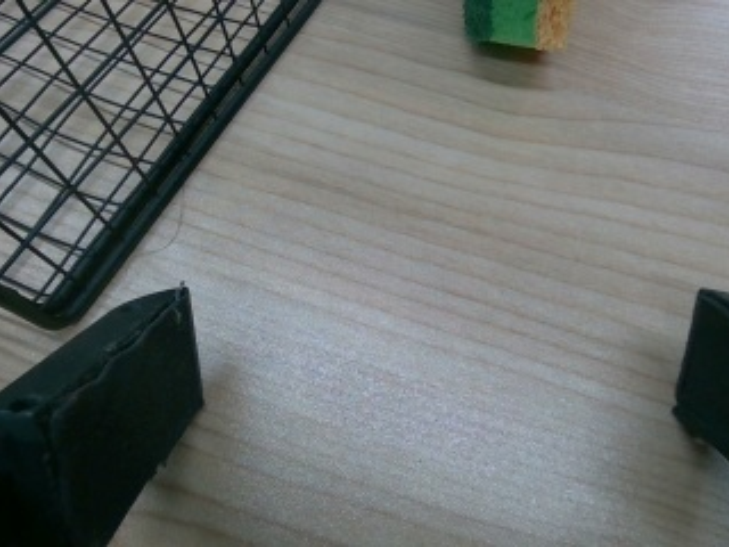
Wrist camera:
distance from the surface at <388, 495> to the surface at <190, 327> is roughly 4.5 cm
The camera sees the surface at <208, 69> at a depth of 13.6 cm.
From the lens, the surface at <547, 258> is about 10.6 cm away.
